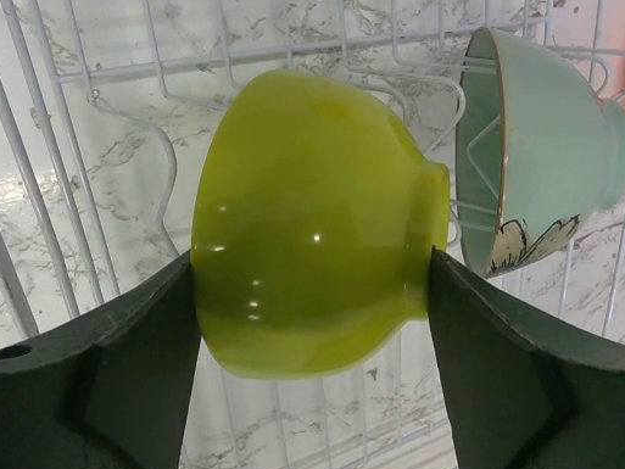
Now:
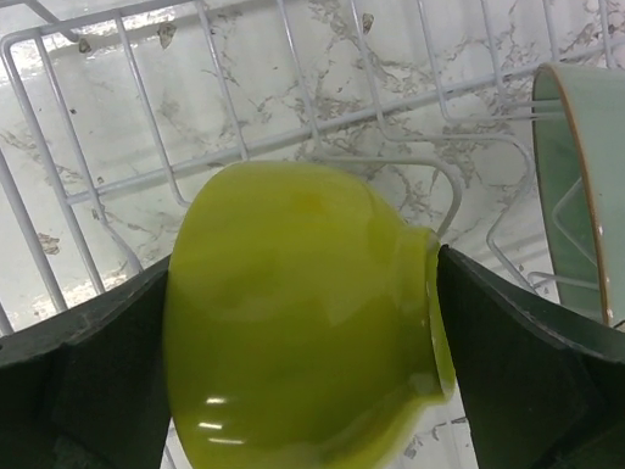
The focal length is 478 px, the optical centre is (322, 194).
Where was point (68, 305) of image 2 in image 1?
[52, 180]
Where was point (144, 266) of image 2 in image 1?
[129, 154]
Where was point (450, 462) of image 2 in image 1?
hidden
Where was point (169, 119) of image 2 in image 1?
[171, 21]
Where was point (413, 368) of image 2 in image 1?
moved
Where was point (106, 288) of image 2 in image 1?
[90, 169]
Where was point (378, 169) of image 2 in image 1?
hidden
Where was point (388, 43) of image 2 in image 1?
out of view
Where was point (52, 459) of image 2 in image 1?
on the gripper
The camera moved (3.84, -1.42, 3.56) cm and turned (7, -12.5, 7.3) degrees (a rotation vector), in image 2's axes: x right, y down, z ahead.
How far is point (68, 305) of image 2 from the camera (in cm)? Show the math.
Same point in image 1: (52, 180)
Lens distortion: small
Corrected for the turn = (52, 180) rotated by (-7, 12.5, -7.3) degrees = (179, 263)
Shift in x = 179 - 68 = 111 px
Pixels from centre = 179 - 322 = -143 px
Depth = (focal length * move right - pixels from centre * move ahead) / shift = (478 * 3.84 - (-143) * 3.56) / 111 = (1835.52 - (-509.08)) / 111 = 2344.6 / 111 = 21.1 cm
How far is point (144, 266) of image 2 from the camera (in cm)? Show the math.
Same point in image 1: (129, 154)
Lens distortion: small
Corrected for the turn = (129, 154) rotated by (-7, 12.5, -7.3) degrees = (242, 230)
Shift in x = 242 - 144 = 98 px
Pixels from centre = 242 - 322 = -80 px
Depth = (focal length * move right - pixels from centre * move ahead) / shift = (478 * 3.84 - (-80) * 3.56) / 98 = (1835.52 - (-284.8)) / 98 = 2120.32 / 98 = 21.6 cm
